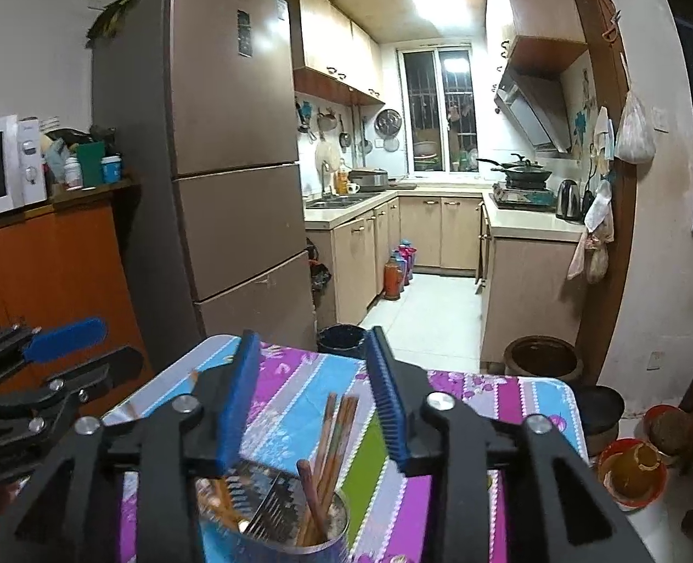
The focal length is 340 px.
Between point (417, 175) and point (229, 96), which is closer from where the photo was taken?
point (229, 96)

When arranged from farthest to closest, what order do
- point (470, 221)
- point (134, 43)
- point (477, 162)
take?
point (477, 162) → point (470, 221) → point (134, 43)

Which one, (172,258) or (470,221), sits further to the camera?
(470,221)

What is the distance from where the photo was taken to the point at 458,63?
2743 millimetres

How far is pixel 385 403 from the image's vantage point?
0.09m

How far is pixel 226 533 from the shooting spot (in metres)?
0.20

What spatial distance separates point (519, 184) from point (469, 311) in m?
1.00

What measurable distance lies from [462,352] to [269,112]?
5.423ft

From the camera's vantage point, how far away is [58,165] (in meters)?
0.63

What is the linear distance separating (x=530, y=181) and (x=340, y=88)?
1.51 m

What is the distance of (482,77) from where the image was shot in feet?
8.81

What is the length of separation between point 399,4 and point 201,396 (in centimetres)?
283.5

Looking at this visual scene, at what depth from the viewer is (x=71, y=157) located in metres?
0.63

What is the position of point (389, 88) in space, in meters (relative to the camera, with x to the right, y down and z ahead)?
(0.476, -1.938, 2.992)

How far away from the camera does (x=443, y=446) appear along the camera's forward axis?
66 millimetres

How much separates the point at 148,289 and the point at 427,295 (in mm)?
2181

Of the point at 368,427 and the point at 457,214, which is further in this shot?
the point at 457,214

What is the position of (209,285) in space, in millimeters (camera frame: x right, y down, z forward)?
(-382, 15, 893)

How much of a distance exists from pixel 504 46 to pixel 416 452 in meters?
1.96

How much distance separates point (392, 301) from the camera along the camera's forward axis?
264.8cm

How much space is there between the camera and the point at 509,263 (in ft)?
4.63

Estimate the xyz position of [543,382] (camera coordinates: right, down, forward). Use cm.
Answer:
(36.1, 18.6, 51.9)

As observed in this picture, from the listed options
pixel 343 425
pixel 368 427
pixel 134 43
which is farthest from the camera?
pixel 134 43
